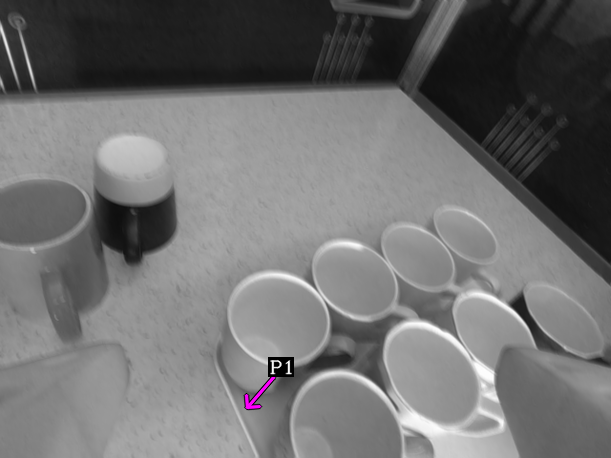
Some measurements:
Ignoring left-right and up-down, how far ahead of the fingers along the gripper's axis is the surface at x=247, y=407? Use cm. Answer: 15.3
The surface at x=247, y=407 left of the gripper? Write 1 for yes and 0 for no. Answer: 1
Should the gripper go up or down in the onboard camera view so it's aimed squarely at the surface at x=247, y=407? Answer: down
